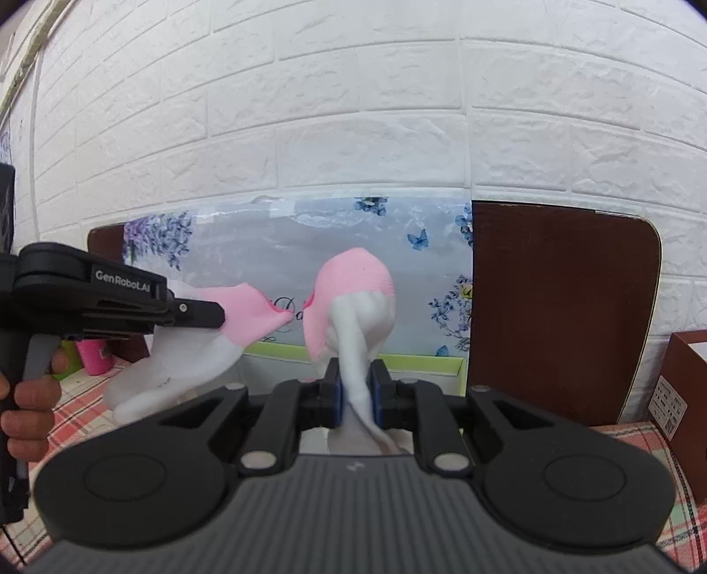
[request] Determine whether the brown headboard at (x=560, y=309) is positioned farther from the camera than the surface at (x=141, y=187).
[reply] nope
[request] Estimate the distance between the camera and the surface at (x=531, y=80). Answer in a sentence.
[reply] The estimated depth of the surface at (x=531, y=80) from the camera is 236 millimetres.
[request] Between the matching sock at (x=353, y=305) and the surface at (x=386, y=406), which is further from where the shot was taken? Answer in a sentence.
[reply] In this photo, of the surface at (x=386, y=406) and the matching sock at (x=353, y=305), the more distant one is the matching sock at (x=353, y=305).
[request] Tell me the distance from the camera to the open lime-green box at (x=397, y=364). Answer in a sentence.
[reply] The distance from the camera to the open lime-green box at (x=397, y=364) is 325 millimetres.
[request] In this image, which is closer: the pink bottle at (x=92, y=355) or the surface at (x=303, y=22)? Answer in a sentence.
[reply] When the pink bottle at (x=92, y=355) and the surface at (x=303, y=22) are compared by distance to the camera, the closer is the surface at (x=303, y=22).
[request] what depth is the surface at (x=509, y=44) at
Answer in a sentence.
[reply] The camera sees the surface at (x=509, y=44) at a depth of 230 millimetres.
[request] So how far away from us is the surface at (x=191, y=138) in this picture? Answer in a sentence.
[reply] In camera coordinates, the surface at (x=191, y=138) has a depth of 357 millimetres.
